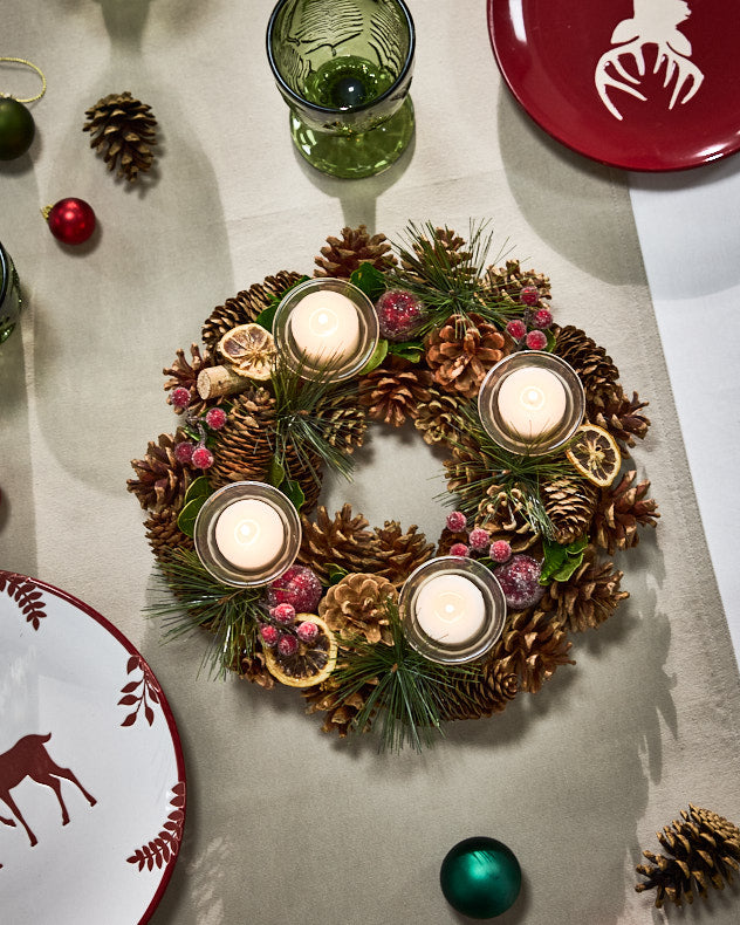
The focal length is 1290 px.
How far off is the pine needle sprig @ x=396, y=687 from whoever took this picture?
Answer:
About 73.3 cm.
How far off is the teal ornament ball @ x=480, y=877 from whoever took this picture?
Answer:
About 72.7 cm.
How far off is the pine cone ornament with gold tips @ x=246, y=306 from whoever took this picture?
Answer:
About 75.6 cm.
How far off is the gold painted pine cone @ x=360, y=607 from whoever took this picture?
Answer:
About 72.4 cm.
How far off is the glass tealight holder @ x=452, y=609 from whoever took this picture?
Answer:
About 70.5 cm.
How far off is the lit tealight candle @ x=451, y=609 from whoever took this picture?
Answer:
About 70.5 cm.
